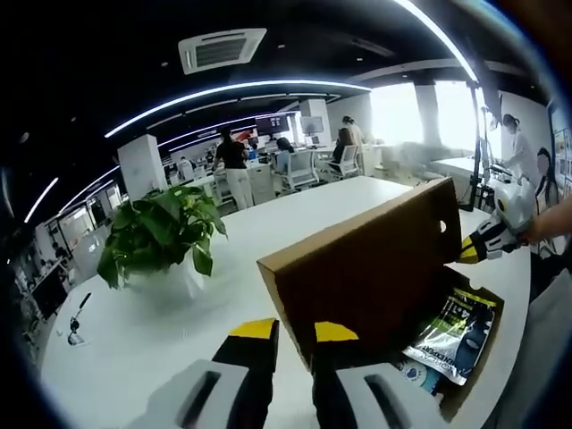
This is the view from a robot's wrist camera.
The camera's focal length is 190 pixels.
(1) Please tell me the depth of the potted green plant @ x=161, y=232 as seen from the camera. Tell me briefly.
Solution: I'd estimate 0.29 metres.
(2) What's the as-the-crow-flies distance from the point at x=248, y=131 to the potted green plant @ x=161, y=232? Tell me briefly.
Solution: Roughly 6.26 metres in a straight line.
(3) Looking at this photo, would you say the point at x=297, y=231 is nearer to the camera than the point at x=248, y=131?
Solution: Yes.
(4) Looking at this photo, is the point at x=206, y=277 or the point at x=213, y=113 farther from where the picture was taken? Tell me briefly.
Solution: The point at x=213, y=113 is further away.
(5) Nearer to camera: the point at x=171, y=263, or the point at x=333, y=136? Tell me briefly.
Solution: The point at x=171, y=263, I think.
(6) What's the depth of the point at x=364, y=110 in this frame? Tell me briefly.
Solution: It's 4.26 metres away.
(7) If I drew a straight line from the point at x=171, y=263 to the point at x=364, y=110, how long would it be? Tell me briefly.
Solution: Roughly 5.74 metres in a straight line.
